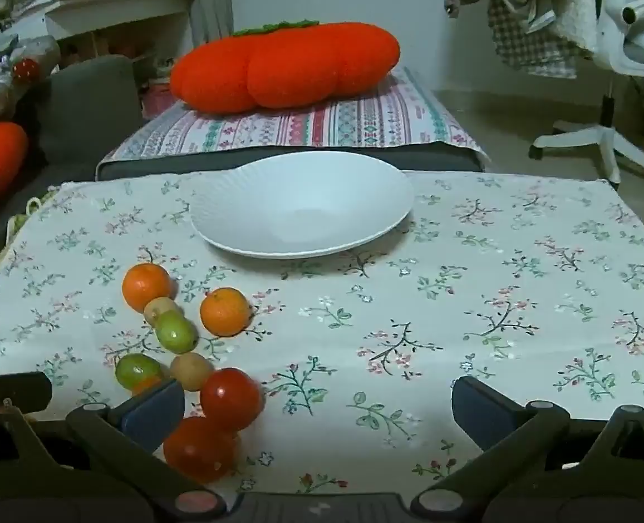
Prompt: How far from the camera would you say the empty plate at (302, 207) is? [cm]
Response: around 44.4 cm

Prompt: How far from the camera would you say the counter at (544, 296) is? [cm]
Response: around 30.9 cm

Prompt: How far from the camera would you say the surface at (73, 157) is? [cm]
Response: around 61.9 cm

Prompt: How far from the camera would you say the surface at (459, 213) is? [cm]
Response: around 43.0 cm

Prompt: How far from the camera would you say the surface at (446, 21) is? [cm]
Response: around 162.9 cm

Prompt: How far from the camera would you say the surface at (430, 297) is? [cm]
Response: around 32.2 cm

